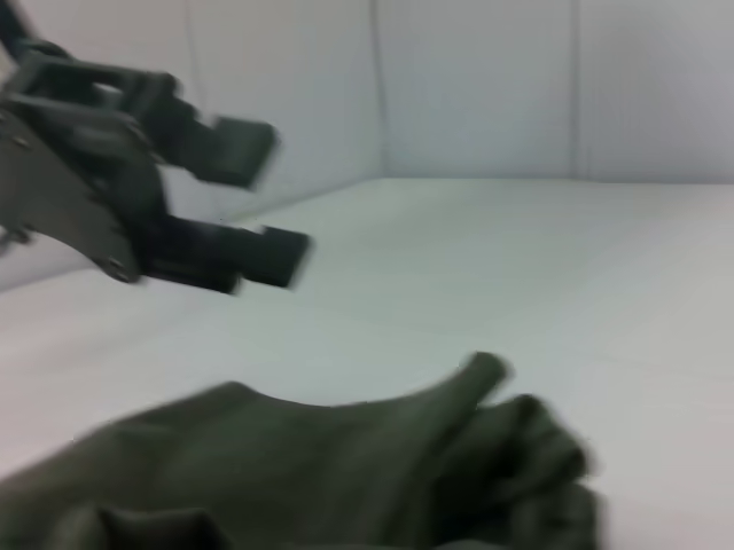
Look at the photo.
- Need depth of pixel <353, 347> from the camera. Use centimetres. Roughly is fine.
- 55 centimetres
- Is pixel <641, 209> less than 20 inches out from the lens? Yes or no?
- No
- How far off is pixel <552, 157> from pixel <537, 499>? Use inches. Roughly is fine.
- 35 inches
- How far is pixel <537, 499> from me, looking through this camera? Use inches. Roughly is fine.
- 12 inches
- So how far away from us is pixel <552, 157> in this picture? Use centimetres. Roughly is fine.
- 111 centimetres
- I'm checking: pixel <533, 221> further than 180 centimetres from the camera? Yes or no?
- No
